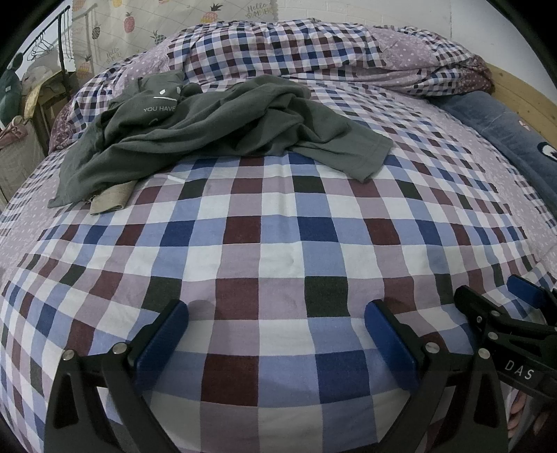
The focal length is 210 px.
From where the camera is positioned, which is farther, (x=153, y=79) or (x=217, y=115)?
(x=153, y=79)

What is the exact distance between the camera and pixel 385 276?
119mm

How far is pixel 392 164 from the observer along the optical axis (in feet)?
0.640

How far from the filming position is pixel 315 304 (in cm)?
10.6

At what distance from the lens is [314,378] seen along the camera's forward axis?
0.078m

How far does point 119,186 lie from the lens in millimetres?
173

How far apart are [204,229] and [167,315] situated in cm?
7.3

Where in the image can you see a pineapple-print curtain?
(139, 21)

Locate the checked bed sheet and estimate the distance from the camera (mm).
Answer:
[278,251], 129 mm

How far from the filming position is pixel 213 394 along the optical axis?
0.238 feet

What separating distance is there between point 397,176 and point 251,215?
150mm

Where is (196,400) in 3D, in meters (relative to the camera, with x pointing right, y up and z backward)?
(-0.034, -0.069, -0.070)

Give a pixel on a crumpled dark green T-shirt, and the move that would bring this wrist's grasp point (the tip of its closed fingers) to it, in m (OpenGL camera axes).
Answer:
(208, 128), offset (-0.059, 0.137, -0.038)

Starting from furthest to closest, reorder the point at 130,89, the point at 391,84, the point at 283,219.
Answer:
the point at 391,84
the point at 130,89
the point at 283,219

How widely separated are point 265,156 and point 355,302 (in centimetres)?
16.3

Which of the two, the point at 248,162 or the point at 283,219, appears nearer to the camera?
the point at 283,219

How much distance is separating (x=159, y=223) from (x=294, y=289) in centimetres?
11.6

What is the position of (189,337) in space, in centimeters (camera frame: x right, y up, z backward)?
(-4.2, -4.7, -9.3)

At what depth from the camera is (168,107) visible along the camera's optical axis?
203 millimetres

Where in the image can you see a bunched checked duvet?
[313,45]

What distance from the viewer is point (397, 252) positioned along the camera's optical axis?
0.429 ft
